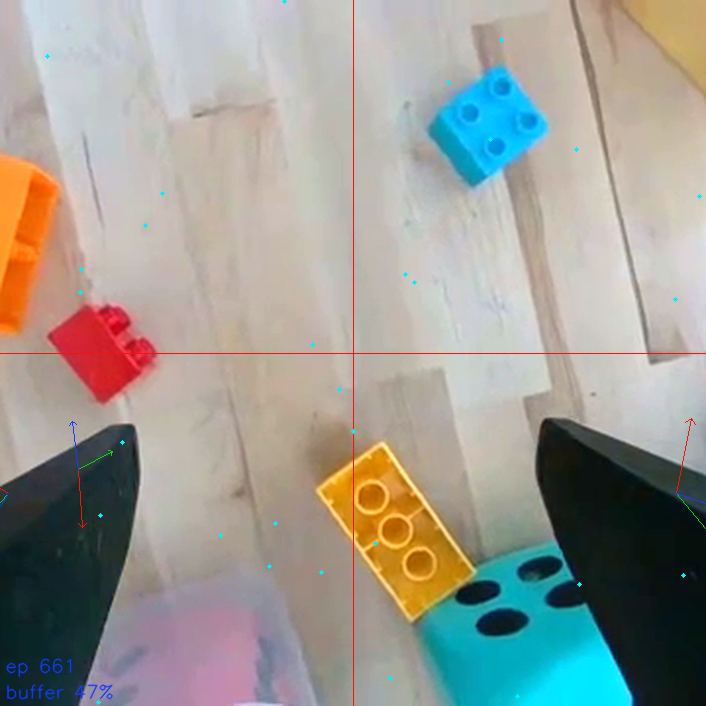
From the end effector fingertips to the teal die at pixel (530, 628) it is 14.1 cm.
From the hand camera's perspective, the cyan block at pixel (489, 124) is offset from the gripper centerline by 5.1 cm up.
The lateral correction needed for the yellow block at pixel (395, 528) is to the right.
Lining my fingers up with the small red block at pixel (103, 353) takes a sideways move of 7.9 cm to the left.
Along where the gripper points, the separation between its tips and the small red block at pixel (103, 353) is 11.9 cm.
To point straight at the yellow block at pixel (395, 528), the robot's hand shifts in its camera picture down.
